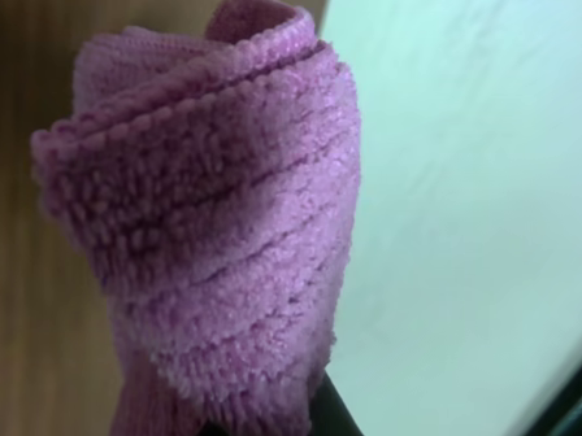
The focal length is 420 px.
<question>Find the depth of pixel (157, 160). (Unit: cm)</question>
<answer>around 6.2 cm</answer>
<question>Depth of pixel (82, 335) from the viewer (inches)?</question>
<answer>around 11.6 in</answer>
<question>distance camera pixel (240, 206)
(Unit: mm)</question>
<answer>around 66 mm</answer>
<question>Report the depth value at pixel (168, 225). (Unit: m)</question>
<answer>around 0.063 m</answer>
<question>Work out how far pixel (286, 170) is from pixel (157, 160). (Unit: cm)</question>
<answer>around 2.0 cm</answer>
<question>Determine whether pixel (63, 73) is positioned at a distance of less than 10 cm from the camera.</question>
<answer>no</answer>
